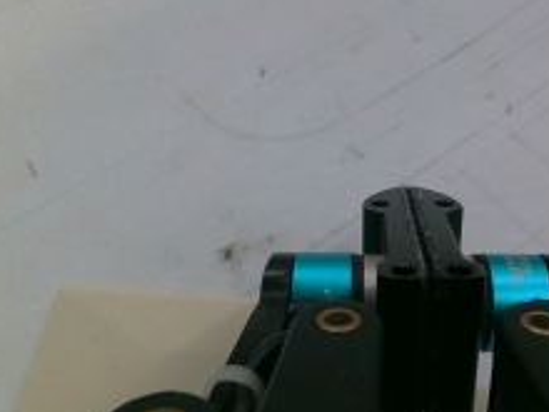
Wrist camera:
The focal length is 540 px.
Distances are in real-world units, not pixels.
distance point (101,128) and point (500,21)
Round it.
~12 centimeters

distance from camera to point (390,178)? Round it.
~14 centimeters

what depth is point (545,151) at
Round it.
~14 centimeters

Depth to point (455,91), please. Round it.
~15 centimeters

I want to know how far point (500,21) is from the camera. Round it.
~16 centimeters

